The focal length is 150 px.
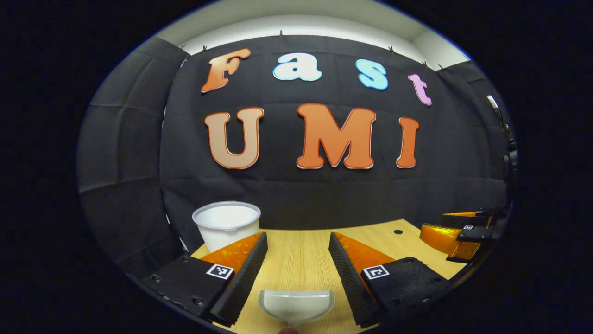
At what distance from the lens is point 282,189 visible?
42.4cm

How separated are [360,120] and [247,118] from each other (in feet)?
1.060

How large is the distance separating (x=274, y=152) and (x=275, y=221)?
9.59 inches

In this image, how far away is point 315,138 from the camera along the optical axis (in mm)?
387

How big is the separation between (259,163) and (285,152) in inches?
3.26

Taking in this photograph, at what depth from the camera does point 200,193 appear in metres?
0.429

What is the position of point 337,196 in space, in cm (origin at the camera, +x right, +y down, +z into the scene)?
(12.5, 9.1, 42.3)

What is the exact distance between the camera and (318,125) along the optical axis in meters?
0.380

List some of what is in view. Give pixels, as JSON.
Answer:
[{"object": "dustpan", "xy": [296, 306]}]

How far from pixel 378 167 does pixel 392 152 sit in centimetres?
7.3

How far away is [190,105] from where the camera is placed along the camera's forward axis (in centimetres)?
38.3

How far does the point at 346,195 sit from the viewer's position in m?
0.421

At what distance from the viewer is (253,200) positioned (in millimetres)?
430

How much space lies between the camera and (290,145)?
1.311ft

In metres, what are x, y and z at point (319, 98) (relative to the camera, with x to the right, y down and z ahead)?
(0.067, -0.227, 0.369)
